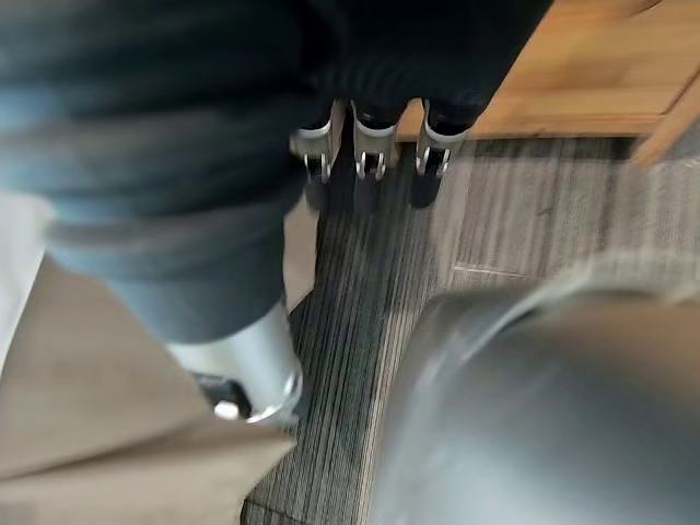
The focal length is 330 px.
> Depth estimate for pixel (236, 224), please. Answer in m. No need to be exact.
0.06 m
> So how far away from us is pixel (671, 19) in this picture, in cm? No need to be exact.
29 cm
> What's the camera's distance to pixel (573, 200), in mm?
509 mm
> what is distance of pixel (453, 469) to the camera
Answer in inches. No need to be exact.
5 in
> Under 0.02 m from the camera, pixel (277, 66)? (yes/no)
No
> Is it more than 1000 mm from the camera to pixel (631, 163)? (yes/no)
No
